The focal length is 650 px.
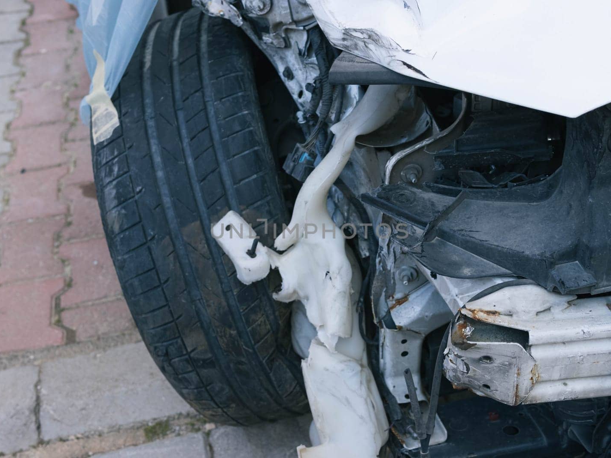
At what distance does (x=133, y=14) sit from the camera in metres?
1.59

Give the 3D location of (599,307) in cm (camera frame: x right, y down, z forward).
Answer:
(49, 13, 107)

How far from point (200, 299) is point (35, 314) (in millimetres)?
1155

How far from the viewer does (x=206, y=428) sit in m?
2.01

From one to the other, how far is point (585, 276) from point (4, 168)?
112 inches

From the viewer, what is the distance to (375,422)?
4.97 ft

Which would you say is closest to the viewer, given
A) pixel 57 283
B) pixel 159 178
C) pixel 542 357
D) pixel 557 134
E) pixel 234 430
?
pixel 542 357

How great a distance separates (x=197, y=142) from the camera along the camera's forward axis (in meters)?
1.53

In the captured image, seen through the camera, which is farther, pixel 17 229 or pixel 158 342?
pixel 17 229

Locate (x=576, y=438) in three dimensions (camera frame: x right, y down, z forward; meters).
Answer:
(0.62, 0.48, 1.48)

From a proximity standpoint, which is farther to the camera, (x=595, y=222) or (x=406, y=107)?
(x=406, y=107)

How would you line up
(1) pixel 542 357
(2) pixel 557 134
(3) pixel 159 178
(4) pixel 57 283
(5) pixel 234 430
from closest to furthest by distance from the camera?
(1) pixel 542 357
(2) pixel 557 134
(3) pixel 159 178
(5) pixel 234 430
(4) pixel 57 283

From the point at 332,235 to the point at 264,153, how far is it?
0.84 feet

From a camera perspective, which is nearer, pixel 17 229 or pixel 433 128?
pixel 433 128

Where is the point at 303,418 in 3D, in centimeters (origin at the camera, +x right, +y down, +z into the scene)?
(-1, 59, 200)

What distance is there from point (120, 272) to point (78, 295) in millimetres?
1014

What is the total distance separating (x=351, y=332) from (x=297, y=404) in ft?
1.24

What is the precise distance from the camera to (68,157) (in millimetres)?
3141

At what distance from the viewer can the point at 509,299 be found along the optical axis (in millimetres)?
1072

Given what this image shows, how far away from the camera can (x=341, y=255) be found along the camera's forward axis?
1.48 m

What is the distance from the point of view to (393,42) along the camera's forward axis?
1055 mm

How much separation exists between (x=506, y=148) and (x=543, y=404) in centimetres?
68

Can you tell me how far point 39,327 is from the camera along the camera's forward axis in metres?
2.37
